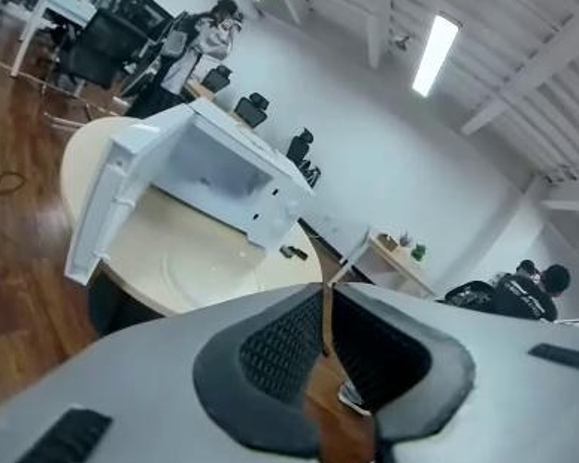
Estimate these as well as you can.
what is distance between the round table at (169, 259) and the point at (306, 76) 374.3 cm.
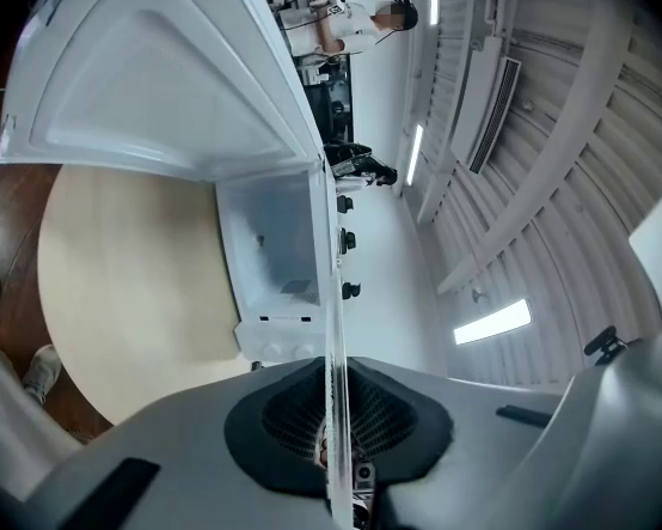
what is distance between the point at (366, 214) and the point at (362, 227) 42.1 cm.
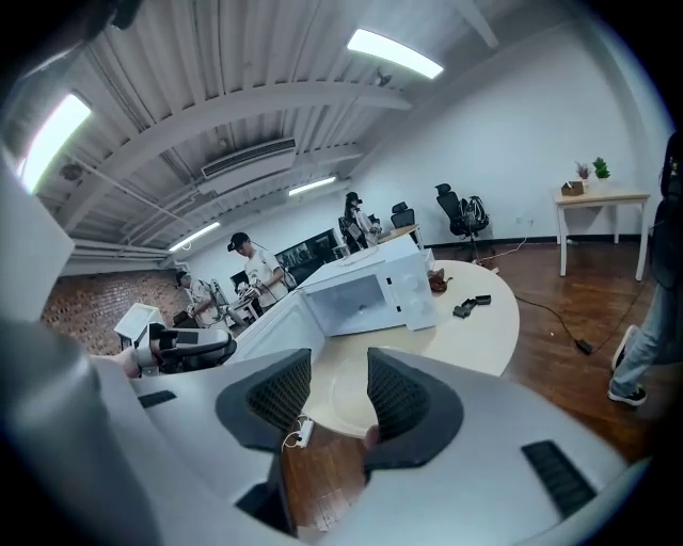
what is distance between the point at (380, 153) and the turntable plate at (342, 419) 417.4 cm.
